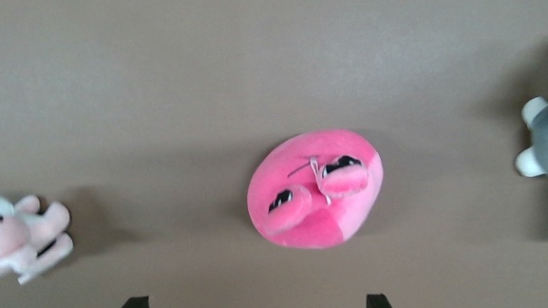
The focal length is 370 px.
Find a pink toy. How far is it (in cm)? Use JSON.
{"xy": [313, 189], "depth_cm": 41.6}
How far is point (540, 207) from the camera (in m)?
0.541
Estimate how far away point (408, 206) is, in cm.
56.0
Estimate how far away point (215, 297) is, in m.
0.618
